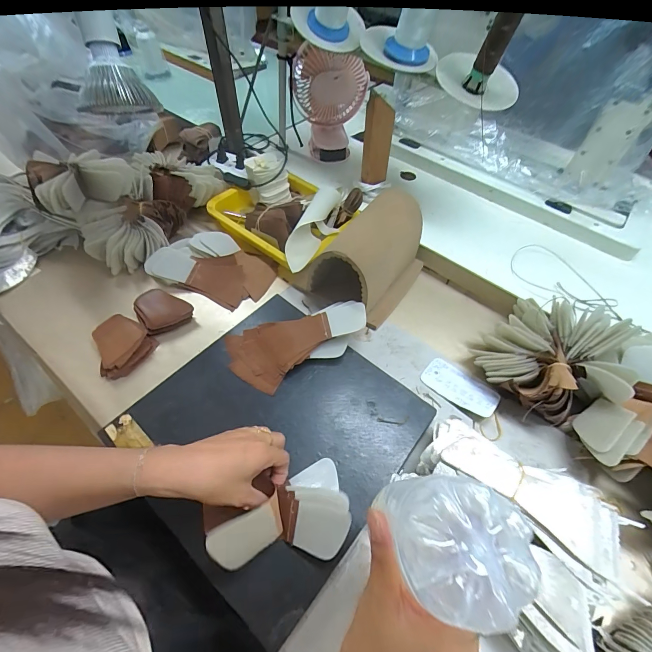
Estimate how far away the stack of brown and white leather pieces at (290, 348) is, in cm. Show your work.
Opposite edges: (229, 363), (364, 327)
True span ≈ 19.6 cm
Span in pixels = √((364 - 229)² + (363 - 327)²) = 140 px
Focal length ≈ 340 px
Depth = focal length · true span / span in pixels = 340 · 19.6 / 140 = 47.6 cm
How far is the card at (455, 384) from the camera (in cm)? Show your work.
Opposite edges: (426, 367), (495, 410)
True span ≈ 11.7 cm
Span in pixels = √((495 - 426)² + (410 - 367)²) = 81 px
Depth = focal length · true span / span in pixels = 340 · 11.7 / 81 = 49.1 cm
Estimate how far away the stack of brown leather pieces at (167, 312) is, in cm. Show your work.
Opposite edges: (133, 310), (193, 310)
True span ≈ 9.5 cm
Span in pixels = 193 - 133 = 60 px
Depth = focal length · true span / span in pixels = 340 · 9.5 / 60 = 53.8 cm
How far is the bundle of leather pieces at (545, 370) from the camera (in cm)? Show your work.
Opposite edges: (470, 347), (624, 347)
True span ≈ 20.7 cm
Span in pixels = 624 - 470 = 154 px
Depth = focal length · true span / span in pixels = 340 · 20.7 / 154 = 45.7 cm
